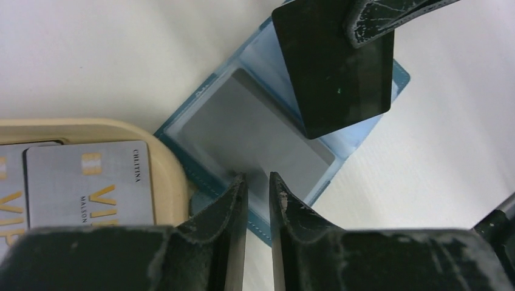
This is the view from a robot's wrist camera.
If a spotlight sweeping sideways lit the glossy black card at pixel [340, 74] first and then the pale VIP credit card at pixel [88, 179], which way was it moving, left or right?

left

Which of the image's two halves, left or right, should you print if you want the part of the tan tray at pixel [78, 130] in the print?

left

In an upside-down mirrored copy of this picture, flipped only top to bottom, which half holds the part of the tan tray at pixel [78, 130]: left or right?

left

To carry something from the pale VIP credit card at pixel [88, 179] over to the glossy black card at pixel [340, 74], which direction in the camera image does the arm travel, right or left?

right

